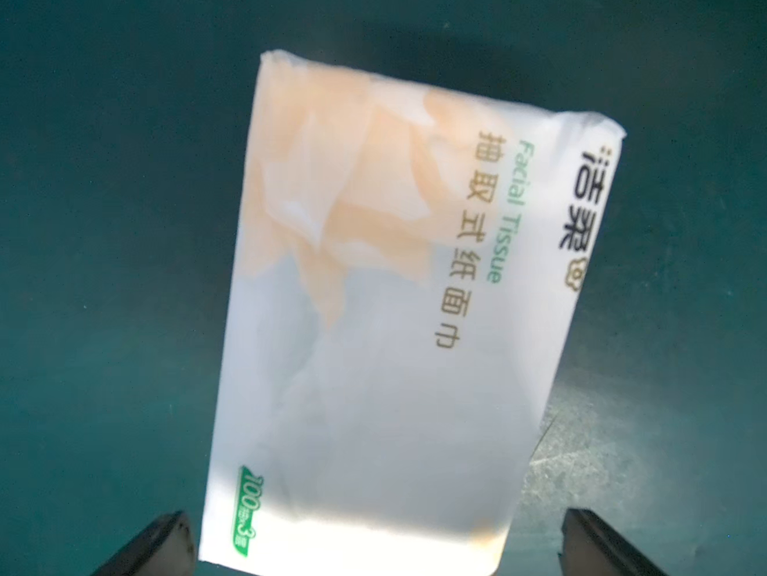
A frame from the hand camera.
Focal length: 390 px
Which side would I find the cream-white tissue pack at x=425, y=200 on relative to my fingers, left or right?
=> right
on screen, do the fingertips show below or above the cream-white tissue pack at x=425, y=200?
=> below
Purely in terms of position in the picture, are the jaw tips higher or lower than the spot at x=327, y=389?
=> lower
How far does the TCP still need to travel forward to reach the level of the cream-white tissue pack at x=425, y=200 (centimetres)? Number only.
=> 2.6
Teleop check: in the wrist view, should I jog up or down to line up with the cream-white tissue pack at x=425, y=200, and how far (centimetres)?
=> 6.4 up
